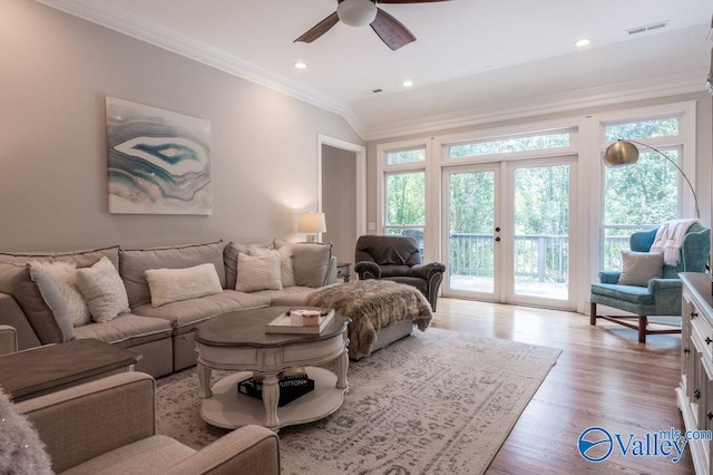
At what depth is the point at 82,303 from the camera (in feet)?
8.82

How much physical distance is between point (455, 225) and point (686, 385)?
399cm

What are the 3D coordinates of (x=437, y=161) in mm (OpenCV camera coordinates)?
(1222, -1155, 5992)

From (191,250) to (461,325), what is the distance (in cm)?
295

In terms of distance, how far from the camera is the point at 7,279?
2.16 m

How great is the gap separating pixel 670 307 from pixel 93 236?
5.14 m

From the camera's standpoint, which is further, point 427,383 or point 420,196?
point 420,196

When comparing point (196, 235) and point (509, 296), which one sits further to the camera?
point (509, 296)

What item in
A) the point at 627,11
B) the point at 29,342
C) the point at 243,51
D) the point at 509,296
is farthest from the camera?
the point at 509,296

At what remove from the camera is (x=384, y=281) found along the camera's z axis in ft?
12.7

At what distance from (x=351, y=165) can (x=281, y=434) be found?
17.9 ft

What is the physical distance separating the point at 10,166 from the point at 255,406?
248 cm

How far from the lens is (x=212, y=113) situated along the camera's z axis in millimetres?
4246

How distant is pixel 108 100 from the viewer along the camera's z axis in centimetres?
335

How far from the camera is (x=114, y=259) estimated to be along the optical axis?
124 inches

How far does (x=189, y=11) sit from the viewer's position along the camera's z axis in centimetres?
339

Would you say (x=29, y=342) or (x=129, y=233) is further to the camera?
(x=129, y=233)

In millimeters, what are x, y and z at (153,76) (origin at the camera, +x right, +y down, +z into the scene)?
(-1899, -1504, 3699)

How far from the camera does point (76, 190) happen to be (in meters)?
3.19

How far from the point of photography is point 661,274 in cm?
399

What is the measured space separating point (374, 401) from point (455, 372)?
79cm

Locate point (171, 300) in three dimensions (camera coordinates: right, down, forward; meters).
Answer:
(-1.51, 0.51, 3.22)

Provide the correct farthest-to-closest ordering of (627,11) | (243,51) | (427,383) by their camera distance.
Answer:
1. (243,51)
2. (627,11)
3. (427,383)
